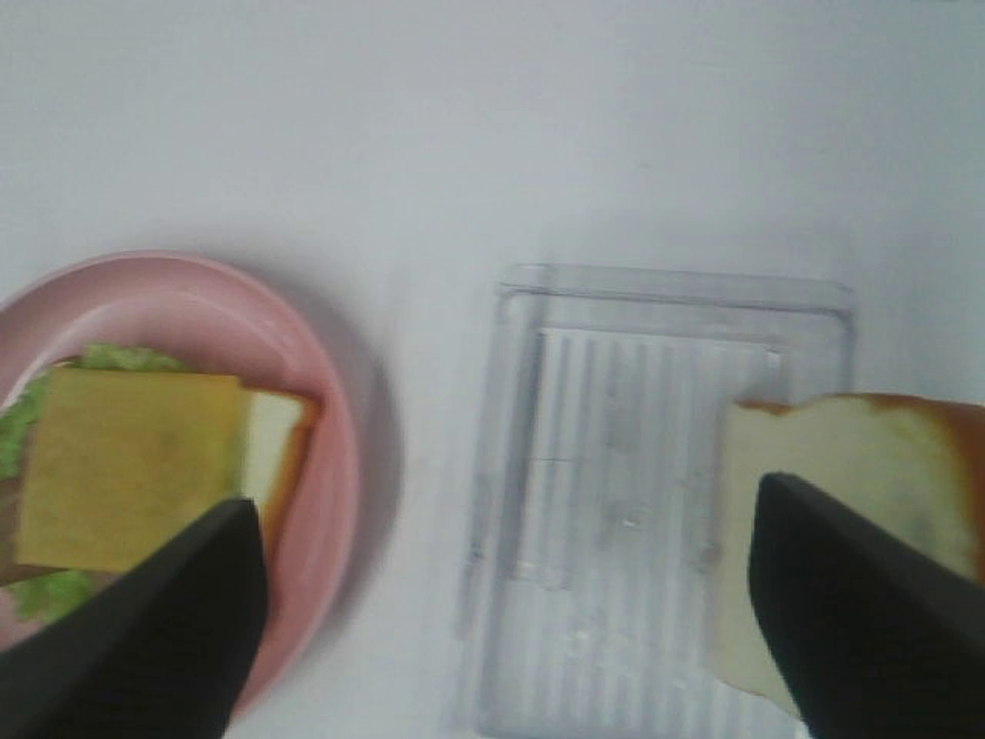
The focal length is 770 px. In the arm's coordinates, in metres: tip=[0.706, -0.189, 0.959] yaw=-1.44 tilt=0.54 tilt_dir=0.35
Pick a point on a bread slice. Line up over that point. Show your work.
Bread slice: at (901, 458)
Where the gripper would land: (545, 492)
Gap right in the image ≈ 0.102 m
Gap up in the image ≈ 0.014 m
Image right, in the arm's axes = (cos(yaw), sin(yaw)) = (cos(-1.44), sin(-1.44)) = (0.130, -0.991)
Image up, in the arm's axes = (-sin(yaw), cos(yaw)) = (0.991, 0.130)
Move = gap right × image right + gap up × image up = 0.102 × (0.130, -0.991) + 0.014 × (0.991, 0.130) = (0.027, -0.099) m
Goal = tip + move = (0.706, -0.189) + (0.027, -0.099) = (0.733, -0.288) m
Distance to move = √(0.027² + (-0.099)²) = 0.103 m
Already lined up (within 0.02 m)? 0.103 ≥ 0.02, so no
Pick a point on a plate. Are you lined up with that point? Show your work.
Plate: at (190, 307)
Where the gripper would land: (545, 492)
Gap right in the image ≈ -0.160 m
Gap up in the image ≈ 0.082 m
Image right, in the arm's axes = (cos(yaw), sin(yaw)) = (cos(-1.44), sin(-1.44)) = (0.130, -0.991)
Image up, in the arm's axes = (-sin(yaw), cos(yaw)) = (0.991, 0.130)
Move = gap right × image right + gap up × image up = -0.160 × (0.130, -0.991) + 0.082 × (0.991, 0.130) = (0.060, 0.169) m
Goal = tip + move = (0.706, -0.189) + (0.060, 0.169) = (0.766, -0.020) m
Distance to move = √(0.060² + 0.169²) = 0.179 m
Lined up (within 0.02 m)? 0.179 ≥ 0.02, so no
